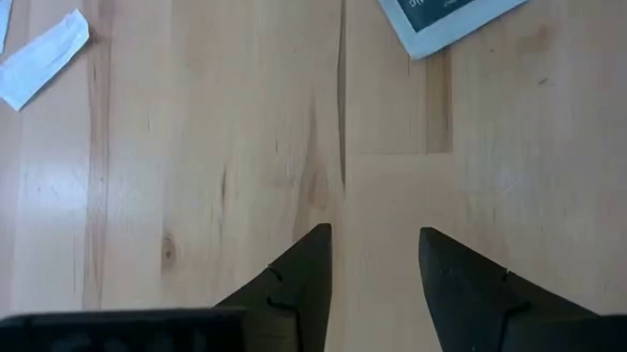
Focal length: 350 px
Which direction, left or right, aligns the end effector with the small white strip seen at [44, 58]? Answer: Left.
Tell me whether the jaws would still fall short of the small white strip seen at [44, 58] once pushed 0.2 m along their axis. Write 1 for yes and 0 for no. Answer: 0
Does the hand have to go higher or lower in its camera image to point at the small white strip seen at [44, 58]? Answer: Up.
